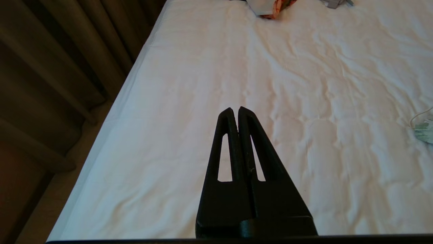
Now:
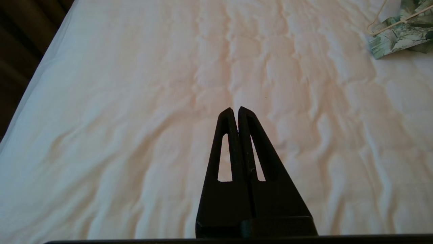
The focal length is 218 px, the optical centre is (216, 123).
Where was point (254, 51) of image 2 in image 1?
[297, 135]
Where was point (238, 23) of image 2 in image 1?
[282, 101]
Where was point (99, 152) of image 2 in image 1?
[151, 225]
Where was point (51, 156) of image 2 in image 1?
[112, 223]
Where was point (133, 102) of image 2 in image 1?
[182, 177]
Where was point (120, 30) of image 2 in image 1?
[175, 99]
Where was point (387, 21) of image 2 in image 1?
out of view
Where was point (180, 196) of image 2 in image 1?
out of view
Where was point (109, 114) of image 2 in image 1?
[162, 187]
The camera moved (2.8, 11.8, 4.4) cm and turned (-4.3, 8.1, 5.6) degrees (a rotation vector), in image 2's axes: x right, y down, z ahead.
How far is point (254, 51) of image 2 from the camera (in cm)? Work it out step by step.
Match in image 1: (297, 135)
Lens distortion: small
Corrected for the turn = (297, 135) rotated by (4.3, -8.1, -5.6) degrees = (263, 112)
Parallax in y = 112 - 51 = 61 px
Pixels from centre = 112 - 123 = -11 px
Depth = (focal length * move down - pixels from centre * move ahead) / parallax = (218 * 11.8 - (-11) * 4.4) / 61 = (2572.4 - (-48.4)) / 61 = 2620.8 / 61 = 43.0 cm
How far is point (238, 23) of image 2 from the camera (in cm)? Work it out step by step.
Match in image 1: (282, 101)
Lens distortion: small
Corrected for the turn = (282, 101) rotated by (4.3, -8.1, -5.6) degrees = (247, 81)
Parallax in y = 81 - 23 = 58 px
Pixels from centre = 81 - 123 = -42 px
Depth = (focal length * move down - pixels from centre * move ahead) / parallax = (218 * 11.8 - (-42) * 4.4) / 58 = (2572.4 - (-184.8)) / 58 = 2757.2 / 58 = 47.5 cm
